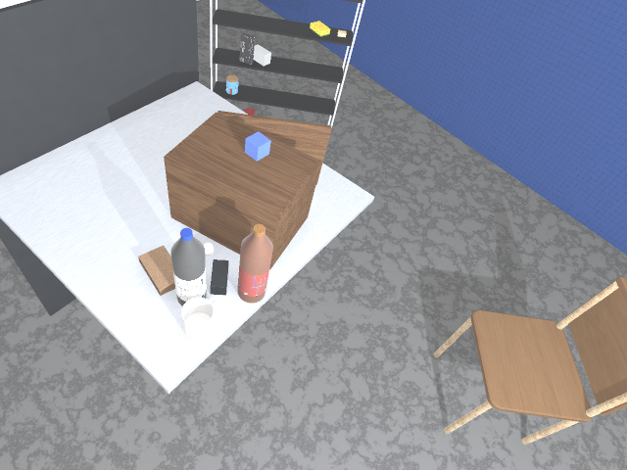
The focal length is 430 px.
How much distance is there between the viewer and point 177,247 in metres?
1.071

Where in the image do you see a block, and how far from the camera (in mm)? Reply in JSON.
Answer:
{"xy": [219, 277], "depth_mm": 1292}

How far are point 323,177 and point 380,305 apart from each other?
1055 millimetres

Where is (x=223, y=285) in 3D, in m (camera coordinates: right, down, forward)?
(-0.270, 0.152, 1.278)

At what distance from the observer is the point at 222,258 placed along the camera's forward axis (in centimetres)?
139.0

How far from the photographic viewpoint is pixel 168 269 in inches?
50.84

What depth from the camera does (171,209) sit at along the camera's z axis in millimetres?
1415

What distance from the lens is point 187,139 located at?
1310mm

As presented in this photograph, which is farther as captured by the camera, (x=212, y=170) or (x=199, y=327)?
(x=212, y=170)

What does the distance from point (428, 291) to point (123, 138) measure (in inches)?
73.32

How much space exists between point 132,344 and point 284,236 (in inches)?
21.48

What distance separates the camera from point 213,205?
129.3cm

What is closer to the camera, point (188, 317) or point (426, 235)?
point (188, 317)

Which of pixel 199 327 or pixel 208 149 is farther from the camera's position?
pixel 208 149

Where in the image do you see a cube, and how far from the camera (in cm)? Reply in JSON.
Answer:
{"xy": [257, 146], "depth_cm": 126.5}

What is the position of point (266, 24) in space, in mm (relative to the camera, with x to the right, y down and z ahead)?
(-292, -1313, 2681)

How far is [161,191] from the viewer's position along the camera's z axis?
4.988ft

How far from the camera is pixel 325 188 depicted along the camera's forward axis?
1677 mm

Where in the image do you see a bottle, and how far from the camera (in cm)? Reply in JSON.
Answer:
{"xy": [188, 266], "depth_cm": 109.1}

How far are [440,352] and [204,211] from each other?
5.074 ft
